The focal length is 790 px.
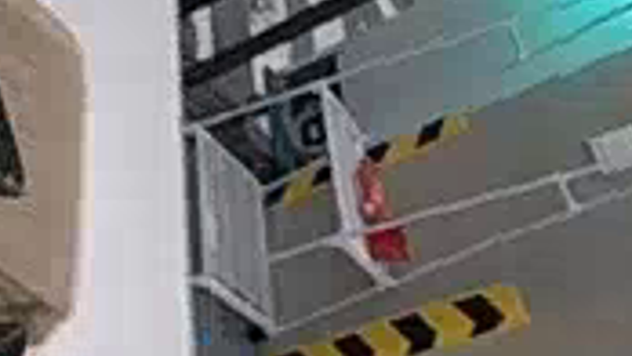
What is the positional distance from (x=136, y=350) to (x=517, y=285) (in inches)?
71.04

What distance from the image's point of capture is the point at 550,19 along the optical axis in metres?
2.528

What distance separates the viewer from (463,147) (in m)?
2.440

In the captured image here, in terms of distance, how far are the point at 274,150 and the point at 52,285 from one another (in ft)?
8.201

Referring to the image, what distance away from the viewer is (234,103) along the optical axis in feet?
9.478

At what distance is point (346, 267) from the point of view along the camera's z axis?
2.379 m

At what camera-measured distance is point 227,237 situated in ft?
7.585

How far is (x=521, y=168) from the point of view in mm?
2308

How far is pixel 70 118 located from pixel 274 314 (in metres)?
2.066

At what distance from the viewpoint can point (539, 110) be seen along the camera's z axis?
2.372 metres

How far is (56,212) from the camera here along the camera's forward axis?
0.348 metres

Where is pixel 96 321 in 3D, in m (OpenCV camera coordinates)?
(-0.123, 0.081, 0.433)

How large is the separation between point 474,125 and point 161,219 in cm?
201.7

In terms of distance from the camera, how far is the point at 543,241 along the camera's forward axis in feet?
7.036

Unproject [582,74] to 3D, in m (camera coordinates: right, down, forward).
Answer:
(0.778, -0.297, 2.365)

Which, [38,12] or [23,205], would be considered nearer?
[23,205]

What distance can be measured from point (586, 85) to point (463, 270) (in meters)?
0.656

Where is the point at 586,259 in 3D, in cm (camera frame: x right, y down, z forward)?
(70.6, 21.8, 207.1)
